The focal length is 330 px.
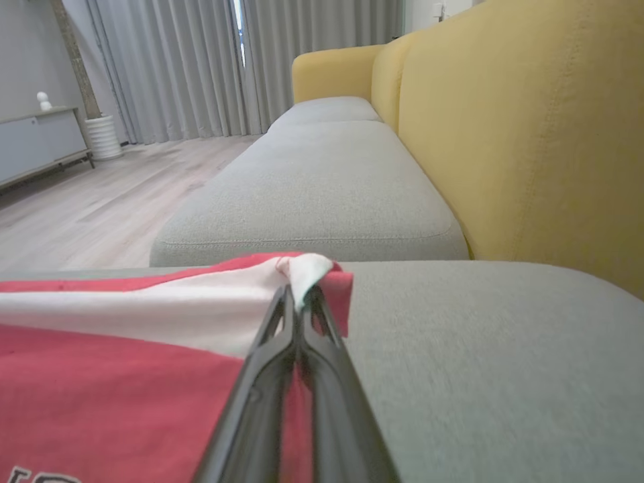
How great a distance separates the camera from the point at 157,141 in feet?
11.959

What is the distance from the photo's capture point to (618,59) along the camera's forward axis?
37.2 cm

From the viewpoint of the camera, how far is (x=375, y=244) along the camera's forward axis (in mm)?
529

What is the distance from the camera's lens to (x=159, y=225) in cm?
150.6

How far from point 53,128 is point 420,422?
3.067 metres

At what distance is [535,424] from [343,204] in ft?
1.450

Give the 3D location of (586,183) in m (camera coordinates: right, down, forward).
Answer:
(0.324, -0.070, 0.428)

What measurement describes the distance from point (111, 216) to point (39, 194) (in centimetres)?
100.2

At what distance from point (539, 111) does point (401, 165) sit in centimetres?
39.5

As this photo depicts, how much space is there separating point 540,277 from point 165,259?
540 millimetres

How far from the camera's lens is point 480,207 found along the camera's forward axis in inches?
21.79

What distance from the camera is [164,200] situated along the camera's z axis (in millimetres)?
1806

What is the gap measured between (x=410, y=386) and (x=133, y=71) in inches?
164.19

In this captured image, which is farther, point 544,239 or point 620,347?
point 544,239

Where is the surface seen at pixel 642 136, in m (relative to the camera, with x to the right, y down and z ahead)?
(0.364, -0.119, 0.397)

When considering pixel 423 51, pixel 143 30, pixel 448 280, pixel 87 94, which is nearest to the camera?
pixel 448 280

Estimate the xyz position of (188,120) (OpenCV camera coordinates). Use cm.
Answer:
(-145.1, -131.1, 356.9)

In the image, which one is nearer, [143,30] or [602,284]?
[602,284]

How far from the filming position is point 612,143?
1.326ft

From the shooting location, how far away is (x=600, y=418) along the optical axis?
0.655 ft

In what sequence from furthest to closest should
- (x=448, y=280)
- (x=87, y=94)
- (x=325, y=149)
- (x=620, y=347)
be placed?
(x=87, y=94) → (x=325, y=149) → (x=448, y=280) → (x=620, y=347)

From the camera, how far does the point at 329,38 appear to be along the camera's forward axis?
321.4 centimetres

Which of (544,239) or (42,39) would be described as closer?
(544,239)
